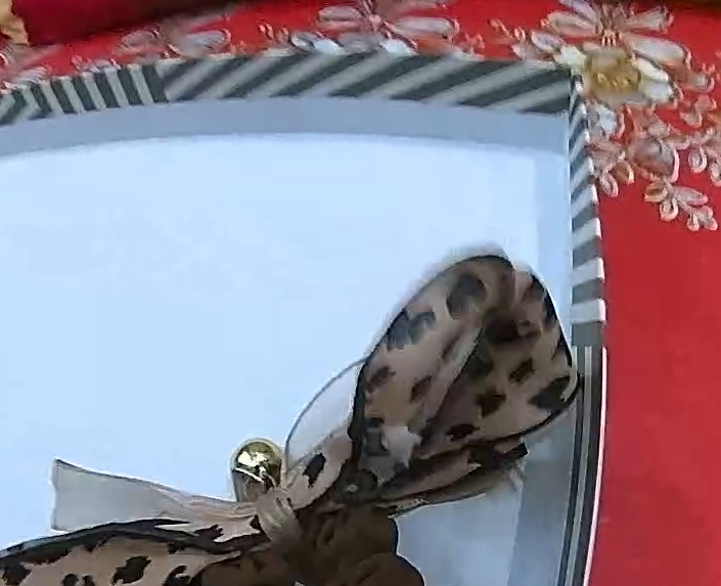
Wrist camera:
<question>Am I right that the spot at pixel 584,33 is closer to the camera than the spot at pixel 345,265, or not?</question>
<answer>nope</answer>
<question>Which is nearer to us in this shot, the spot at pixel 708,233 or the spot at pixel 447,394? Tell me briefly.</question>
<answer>The spot at pixel 447,394, it seems.</answer>
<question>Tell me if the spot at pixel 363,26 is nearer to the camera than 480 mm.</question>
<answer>yep</answer>
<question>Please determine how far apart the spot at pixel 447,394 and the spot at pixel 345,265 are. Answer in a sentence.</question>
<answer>My estimate is 79 mm.</answer>
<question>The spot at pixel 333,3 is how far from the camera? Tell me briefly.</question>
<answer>Close to 297 mm.</answer>
